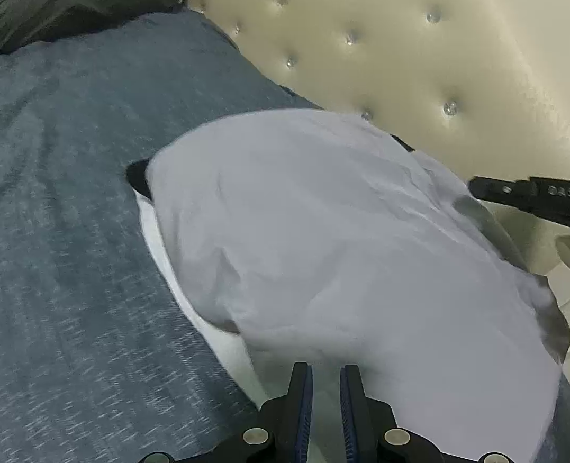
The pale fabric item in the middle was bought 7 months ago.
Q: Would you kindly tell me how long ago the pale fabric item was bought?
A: 7 months ago
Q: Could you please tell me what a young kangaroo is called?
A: A young kangaroo is called a joey.
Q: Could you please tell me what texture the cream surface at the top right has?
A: Tufted, with shiny buttons
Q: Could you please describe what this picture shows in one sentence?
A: A pale grey garment or cloth lies on a dark blue-grey sheet beside a cream headboard, with black gripper parts at the bottom and right edges.
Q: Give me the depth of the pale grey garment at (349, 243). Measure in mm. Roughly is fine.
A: Around 195 mm.
